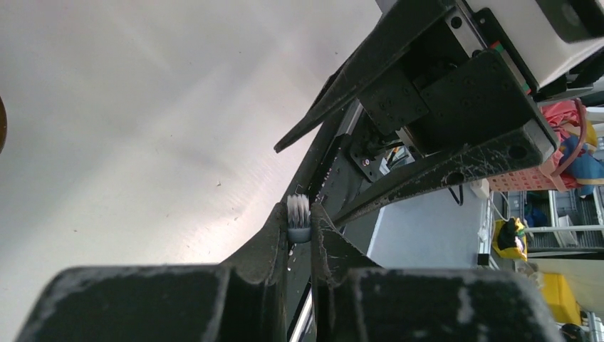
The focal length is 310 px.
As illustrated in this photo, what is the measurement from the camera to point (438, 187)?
17.6 cm

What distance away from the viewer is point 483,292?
0.03 metres

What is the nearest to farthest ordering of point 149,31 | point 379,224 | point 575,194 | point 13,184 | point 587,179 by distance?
point 13,184, point 149,31, point 379,224, point 587,179, point 575,194

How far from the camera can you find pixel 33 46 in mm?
216

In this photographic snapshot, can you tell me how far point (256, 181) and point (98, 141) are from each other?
14.9 centimetres

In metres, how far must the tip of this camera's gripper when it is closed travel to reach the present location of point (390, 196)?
0.06

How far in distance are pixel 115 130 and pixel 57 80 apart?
0.05 metres

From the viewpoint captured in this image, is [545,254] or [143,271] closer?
[143,271]

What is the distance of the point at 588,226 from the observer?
3.23 m

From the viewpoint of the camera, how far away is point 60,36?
0.23 meters

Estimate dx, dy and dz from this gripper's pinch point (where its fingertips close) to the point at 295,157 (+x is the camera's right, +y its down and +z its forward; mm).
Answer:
(-8, -35, 228)

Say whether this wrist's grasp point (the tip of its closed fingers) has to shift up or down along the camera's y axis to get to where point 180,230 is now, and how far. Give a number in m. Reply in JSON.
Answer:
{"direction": "down", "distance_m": 0.033}

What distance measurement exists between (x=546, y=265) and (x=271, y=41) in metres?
4.46

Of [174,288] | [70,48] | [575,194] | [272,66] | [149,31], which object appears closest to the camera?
[174,288]

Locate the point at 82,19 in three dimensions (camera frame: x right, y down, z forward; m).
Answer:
(-0.175, -0.121, 0.241)

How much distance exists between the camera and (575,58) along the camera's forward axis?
13.2 cm

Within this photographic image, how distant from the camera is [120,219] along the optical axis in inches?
9.27

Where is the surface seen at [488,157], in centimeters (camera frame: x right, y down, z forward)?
(9.6, -0.7, 15.8)

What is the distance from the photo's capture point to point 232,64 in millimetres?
335

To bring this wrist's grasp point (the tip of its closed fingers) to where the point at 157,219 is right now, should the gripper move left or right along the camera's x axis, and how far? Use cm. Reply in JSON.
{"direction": "left", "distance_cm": 12.1}

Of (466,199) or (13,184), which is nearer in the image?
(13,184)

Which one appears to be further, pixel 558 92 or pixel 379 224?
pixel 379 224

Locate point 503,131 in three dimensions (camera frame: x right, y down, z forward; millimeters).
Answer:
(106, -21, 160)

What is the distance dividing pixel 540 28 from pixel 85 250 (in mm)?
298

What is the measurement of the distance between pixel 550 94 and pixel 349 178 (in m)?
0.25

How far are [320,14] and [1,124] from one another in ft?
1.35

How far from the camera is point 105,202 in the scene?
0.23 metres
